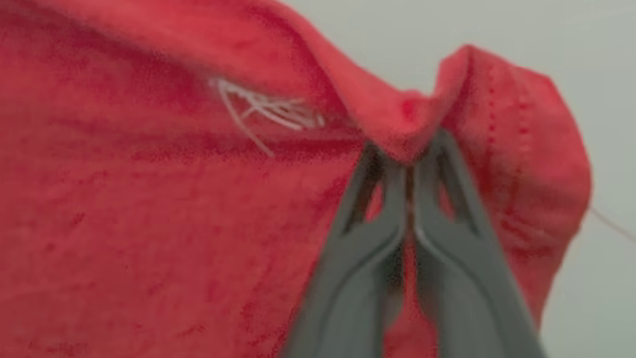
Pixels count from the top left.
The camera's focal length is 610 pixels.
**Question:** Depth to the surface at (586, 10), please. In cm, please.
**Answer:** approximately 47.5 cm

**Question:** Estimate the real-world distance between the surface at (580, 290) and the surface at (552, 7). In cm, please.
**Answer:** approximately 29.0 cm

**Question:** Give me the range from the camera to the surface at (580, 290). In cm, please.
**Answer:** approximately 59.6 cm

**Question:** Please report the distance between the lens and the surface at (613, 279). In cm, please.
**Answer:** approximately 57.7 cm

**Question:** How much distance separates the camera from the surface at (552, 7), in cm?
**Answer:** approximately 48.5 cm

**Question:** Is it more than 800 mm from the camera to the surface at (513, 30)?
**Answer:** nope

